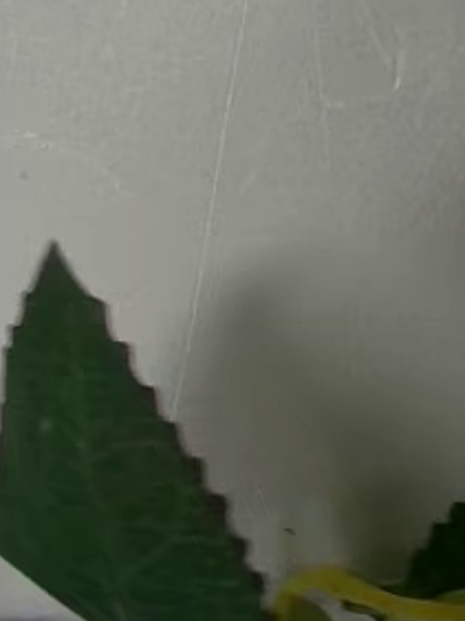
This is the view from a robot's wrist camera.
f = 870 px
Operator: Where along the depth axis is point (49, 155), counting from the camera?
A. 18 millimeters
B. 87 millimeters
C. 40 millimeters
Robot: B. 87 millimeters
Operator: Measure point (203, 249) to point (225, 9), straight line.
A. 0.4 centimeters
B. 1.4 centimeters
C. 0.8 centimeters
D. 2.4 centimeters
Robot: D. 2.4 centimeters
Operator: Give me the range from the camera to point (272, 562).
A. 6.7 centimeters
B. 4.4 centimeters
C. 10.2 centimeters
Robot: C. 10.2 centimeters
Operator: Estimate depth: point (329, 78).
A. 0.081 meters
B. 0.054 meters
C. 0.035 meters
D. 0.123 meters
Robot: A. 0.081 meters
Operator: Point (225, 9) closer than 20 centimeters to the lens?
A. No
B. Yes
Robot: B. Yes
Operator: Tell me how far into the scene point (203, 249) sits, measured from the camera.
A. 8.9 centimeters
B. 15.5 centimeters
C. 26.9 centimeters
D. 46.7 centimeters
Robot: A. 8.9 centimeters
